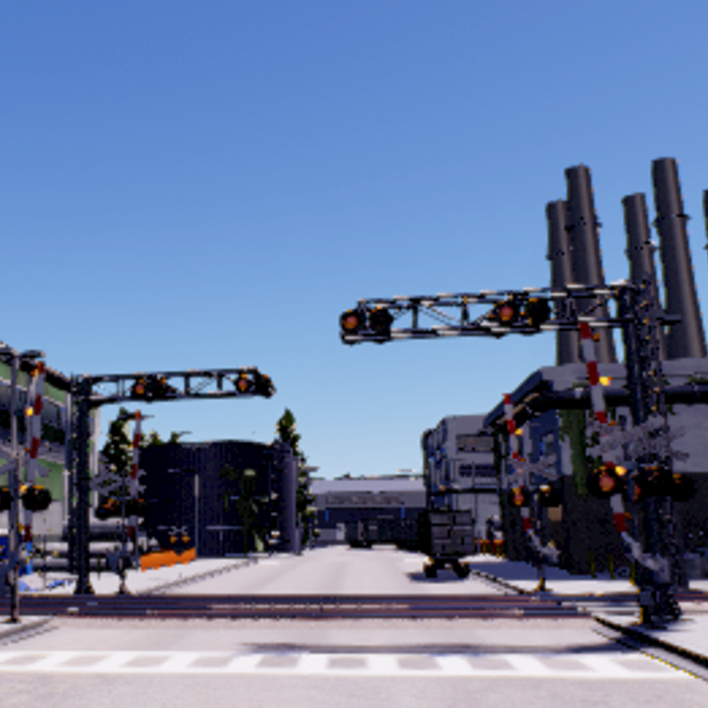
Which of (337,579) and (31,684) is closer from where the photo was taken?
(31,684)

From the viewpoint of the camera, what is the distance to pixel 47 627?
925 inches

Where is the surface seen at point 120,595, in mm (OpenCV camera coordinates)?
(-8937, 9220, 31530)

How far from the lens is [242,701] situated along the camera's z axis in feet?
45.3

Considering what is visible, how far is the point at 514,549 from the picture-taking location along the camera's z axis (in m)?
63.4

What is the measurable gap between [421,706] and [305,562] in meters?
60.5

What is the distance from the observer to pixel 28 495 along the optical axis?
77.3ft

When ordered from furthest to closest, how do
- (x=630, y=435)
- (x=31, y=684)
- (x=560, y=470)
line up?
(x=560, y=470) → (x=630, y=435) → (x=31, y=684)

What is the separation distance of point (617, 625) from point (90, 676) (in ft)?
43.7

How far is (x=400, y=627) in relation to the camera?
2425 cm

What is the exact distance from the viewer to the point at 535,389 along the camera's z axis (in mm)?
51310

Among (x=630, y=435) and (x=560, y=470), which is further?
(x=560, y=470)

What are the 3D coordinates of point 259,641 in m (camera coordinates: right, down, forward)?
(-2.50, 7.19, 21.32)

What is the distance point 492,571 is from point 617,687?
35.6 meters

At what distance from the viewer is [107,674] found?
1623 centimetres

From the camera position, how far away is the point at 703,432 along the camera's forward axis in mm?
48579

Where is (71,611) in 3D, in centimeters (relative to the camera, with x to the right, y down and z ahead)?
(-865, 792, 2511)

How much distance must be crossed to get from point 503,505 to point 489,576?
2282cm

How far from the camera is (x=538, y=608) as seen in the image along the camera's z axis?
89.4 ft

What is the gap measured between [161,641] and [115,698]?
7581 mm

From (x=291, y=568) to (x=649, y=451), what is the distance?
4218 centimetres

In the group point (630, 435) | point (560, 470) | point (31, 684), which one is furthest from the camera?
point (560, 470)
